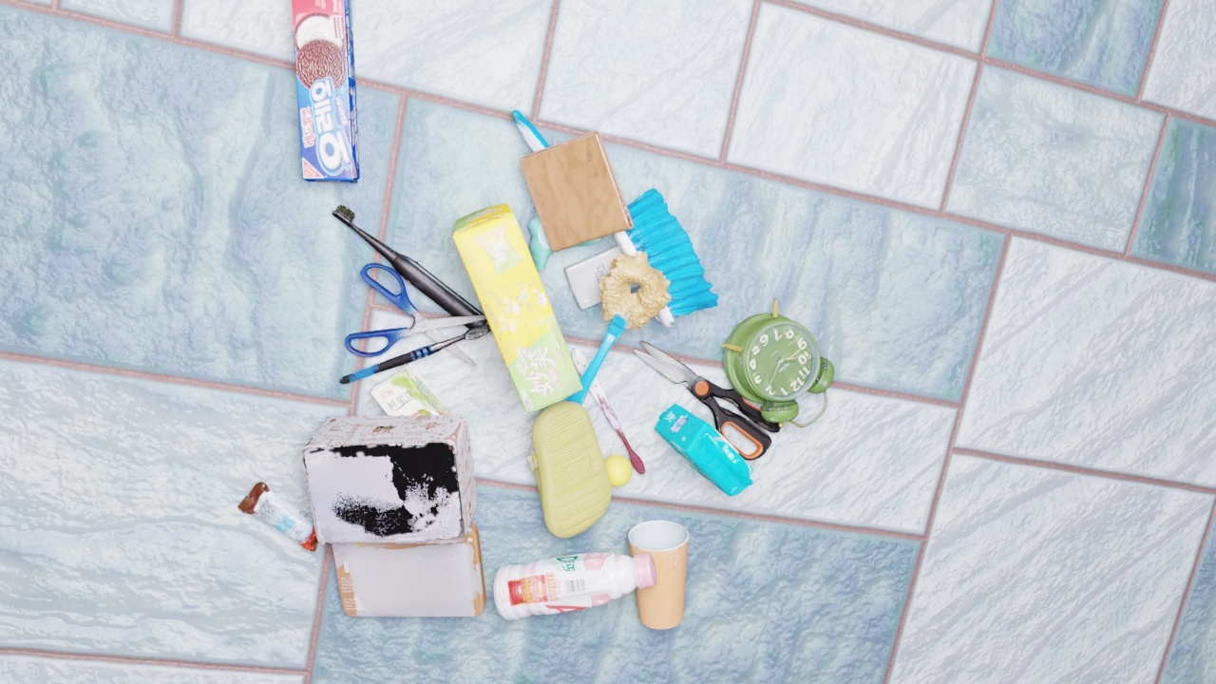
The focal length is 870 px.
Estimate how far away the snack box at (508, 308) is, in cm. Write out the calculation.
Edge pixels: (477, 210), (557, 402)
Actual span across the view ≈ 23.2 cm
Span in the image = √((557 − 477)² + (402 − 210)²) = 208 px
Depth = focal length × actual span ÷ span in the image = 870 × 23.2 ÷ 208 = 97.0 cm
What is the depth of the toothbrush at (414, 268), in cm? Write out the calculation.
Edge pixels: (333, 211), (468, 314)
Actual span across the view ≈ 19.7 cm
Span in the image = √((468 − 333)² + (314 − 211)²) = 170 px
Depth = focal length × actual span ÷ span in the image = 870 × 19.7 ÷ 170 = 100.8 cm
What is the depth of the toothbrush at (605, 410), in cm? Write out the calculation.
Edge pixels: (573, 348), (641, 474)
Actual span across the view ≈ 18.1 cm
Span in the image = √((641 − 573)² + (474 − 348)²) = 143 px
Depth = focal length × actual span ÷ span in the image = 870 × 18.1 ÷ 143 = 110.1 cm
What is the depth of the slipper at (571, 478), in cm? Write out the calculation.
Edge pixels: (553, 404), (584, 531)
Actual span across the view ≈ 16.0 cm
Span in the image = √((584 − 553)² + (531 − 404)²) = 131 px
Depth = focal length × actual span ÷ span in the image = 870 × 16.0 ÷ 131 = 106.3 cm
